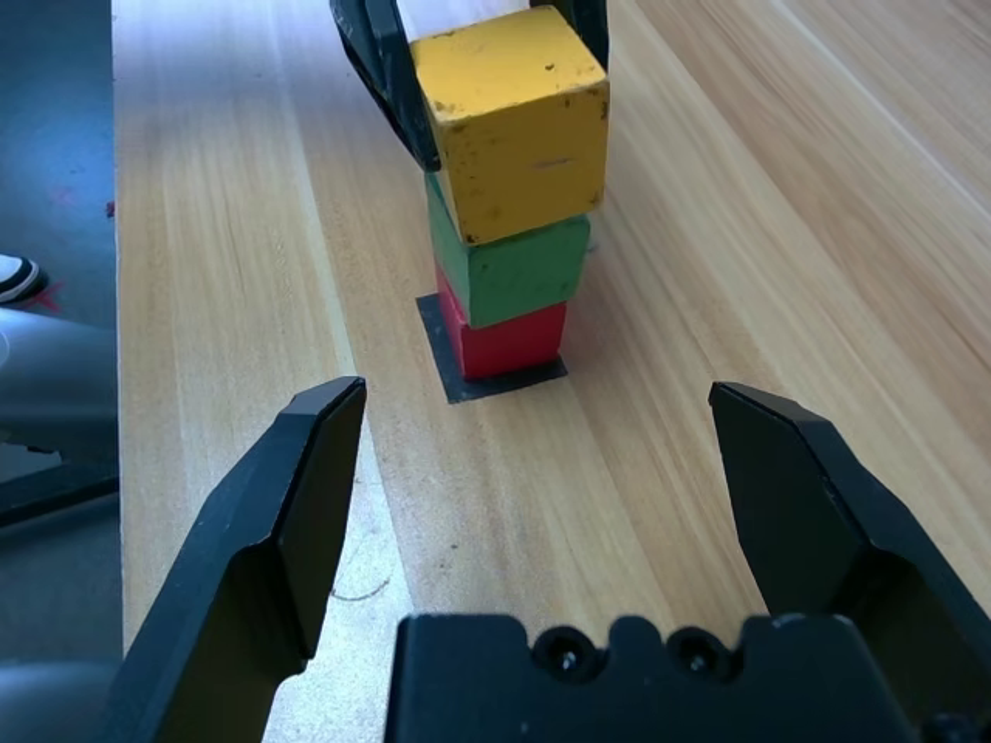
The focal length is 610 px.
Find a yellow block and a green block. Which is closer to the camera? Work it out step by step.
Yellow block: at (514, 85), depth ≈ 13.6 cm
Green block: at (504, 279), depth ≈ 18.7 cm
Depths: 13.6 < 18.7
Closer to the camera: yellow block
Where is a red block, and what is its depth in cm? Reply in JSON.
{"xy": [524, 341], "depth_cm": 22.6}
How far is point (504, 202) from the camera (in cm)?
15.1
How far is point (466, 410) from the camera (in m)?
0.234
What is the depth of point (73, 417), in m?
0.419
